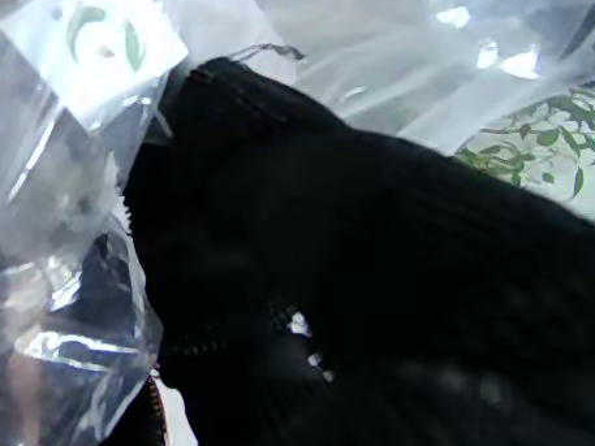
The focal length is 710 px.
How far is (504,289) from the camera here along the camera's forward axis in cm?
6.7

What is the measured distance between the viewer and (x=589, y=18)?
0.14 metres

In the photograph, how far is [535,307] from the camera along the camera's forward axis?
6.5 centimetres

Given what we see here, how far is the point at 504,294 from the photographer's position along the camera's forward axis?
67mm

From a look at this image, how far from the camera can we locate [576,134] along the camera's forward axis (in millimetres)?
743
